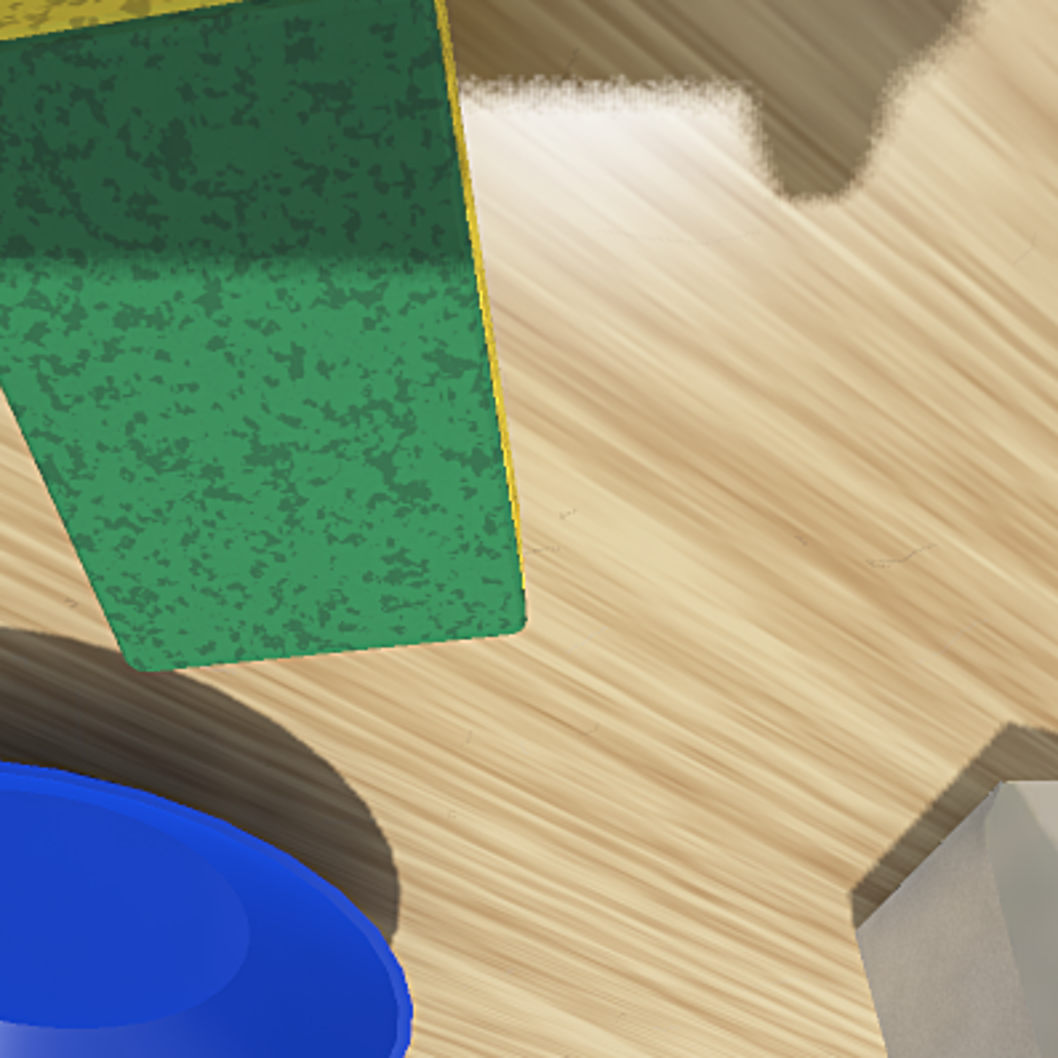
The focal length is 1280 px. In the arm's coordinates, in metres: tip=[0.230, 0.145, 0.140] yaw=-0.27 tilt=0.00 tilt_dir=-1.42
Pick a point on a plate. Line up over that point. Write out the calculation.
Plate: pixel (62, 968)
Where the gripper would land: (439, 452)
Offset right in the picture ≈ -0.084 m
Offset up in the picture ≈ -0.165 m
Picture right, in the arm's axes = (cos(yaw), sin(yaw)) = (cos(-0.27), sin(-0.27)) = (0.964, -0.267)
Picture up, in the arm's axes = (-sin(yaw), cos(yaw)) = (0.267, 0.964)
Move = offset right × picture right + offset up × picture up = -0.084 × (0.964, -0.267) + (-0.165) × (0.267, 0.964) = (-0.125, -0.137) m
Target = tip + move = (0.230, 0.145) + (-0.125, -0.137) = (0.105, 0.008) m
Distance to move = √((-0.125)² + (-0.137)²) = 0.185 m
Lined up already (within 0.02 m)? 0.185 ≥ 0.02, so no
